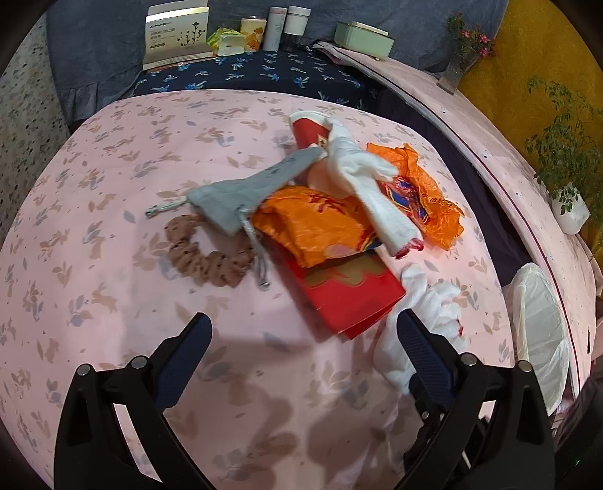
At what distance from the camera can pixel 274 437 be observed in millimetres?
109

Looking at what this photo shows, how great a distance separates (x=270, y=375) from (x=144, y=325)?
94mm

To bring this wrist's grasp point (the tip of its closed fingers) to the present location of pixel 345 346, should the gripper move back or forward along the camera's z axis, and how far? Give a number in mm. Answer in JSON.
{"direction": "forward", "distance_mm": 21}

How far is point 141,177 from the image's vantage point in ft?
0.619

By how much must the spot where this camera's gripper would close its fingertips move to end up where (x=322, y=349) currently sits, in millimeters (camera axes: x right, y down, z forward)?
(14, 37, 17)

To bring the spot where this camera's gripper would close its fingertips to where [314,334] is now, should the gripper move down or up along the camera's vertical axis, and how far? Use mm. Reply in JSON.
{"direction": "down", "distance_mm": 27}

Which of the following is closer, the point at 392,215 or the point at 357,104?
the point at 392,215

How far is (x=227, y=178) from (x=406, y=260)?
18.6 cm

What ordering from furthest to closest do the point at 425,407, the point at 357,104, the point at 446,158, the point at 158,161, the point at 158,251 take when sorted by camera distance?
the point at 357,104 > the point at 446,158 > the point at 158,161 > the point at 158,251 > the point at 425,407

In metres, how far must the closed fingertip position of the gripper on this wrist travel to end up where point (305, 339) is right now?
0.035

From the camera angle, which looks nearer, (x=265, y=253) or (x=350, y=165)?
(x=350, y=165)

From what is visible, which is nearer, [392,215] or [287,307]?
[392,215]

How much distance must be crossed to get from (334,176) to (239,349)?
12.5 cm

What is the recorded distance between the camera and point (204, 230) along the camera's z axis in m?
0.173

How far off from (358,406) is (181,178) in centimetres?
24.4

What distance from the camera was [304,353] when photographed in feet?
0.471

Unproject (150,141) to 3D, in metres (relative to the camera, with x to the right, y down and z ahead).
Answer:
(-0.187, -0.128, 0.221)

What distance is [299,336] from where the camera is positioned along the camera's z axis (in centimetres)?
14.9

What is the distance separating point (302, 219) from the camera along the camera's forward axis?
0.411ft

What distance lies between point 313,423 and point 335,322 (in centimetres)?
7.6

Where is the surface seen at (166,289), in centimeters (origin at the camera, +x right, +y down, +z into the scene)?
(-9.8, 3.2, 14.5)

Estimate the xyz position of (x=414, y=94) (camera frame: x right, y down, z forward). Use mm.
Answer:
(280, -376, 440)

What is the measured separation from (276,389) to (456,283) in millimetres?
200

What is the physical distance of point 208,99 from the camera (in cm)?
28.9

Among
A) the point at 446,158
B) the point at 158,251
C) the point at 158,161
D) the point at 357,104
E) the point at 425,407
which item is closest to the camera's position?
the point at 425,407

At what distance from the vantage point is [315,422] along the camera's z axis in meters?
0.119

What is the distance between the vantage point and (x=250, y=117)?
26.9 centimetres
